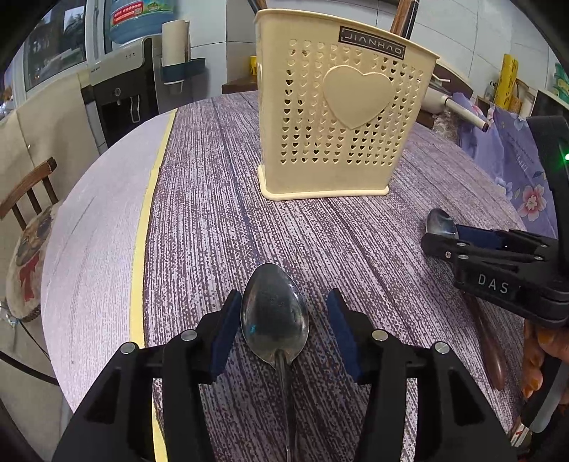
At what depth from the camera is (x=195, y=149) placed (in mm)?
253

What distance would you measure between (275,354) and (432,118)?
0.878 metres

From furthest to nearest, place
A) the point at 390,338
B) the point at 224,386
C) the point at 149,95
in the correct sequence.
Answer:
the point at 149,95, the point at 224,386, the point at 390,338

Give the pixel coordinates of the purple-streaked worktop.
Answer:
[221, 227]

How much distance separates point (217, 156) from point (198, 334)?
8.53 inches

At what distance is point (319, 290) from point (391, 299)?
50 mm

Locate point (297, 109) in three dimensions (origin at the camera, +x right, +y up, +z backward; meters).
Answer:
(0.008, 0.089, -0.132)

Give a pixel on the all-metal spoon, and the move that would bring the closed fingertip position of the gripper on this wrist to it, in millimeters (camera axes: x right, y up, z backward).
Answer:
(275, 316), offset (-5, -4, 26)

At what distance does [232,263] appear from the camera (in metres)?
0.145

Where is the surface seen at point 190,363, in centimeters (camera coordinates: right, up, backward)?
(-3.2, -4.3, -6.1)

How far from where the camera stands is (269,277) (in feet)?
0.373

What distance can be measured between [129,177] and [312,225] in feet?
0.738

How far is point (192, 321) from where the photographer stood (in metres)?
0.116

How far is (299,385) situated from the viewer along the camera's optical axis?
0.096 meters

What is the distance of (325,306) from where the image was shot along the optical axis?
128 millimetres

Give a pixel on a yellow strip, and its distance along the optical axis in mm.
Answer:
(144,220), 166 mm

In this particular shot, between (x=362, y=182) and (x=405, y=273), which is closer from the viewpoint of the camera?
(x=405, y=273)

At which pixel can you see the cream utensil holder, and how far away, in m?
[341, 117], 0.137 m

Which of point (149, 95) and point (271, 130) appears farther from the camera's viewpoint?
point (149, 95)

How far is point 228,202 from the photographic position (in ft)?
0.605

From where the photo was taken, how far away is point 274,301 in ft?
0.353
